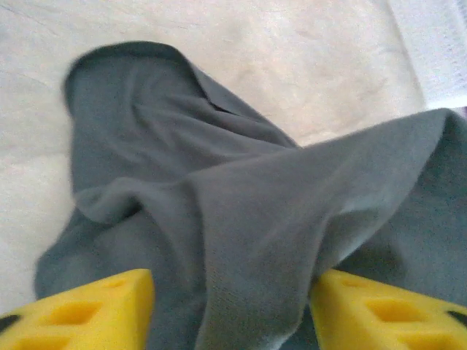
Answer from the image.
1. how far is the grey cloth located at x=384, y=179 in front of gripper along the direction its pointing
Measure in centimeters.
Estimated 0.9 centimeters.
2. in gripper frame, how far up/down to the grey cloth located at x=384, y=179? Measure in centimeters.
The gripper should go 3.4 centimeters up.
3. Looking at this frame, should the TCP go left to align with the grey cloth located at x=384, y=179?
nope
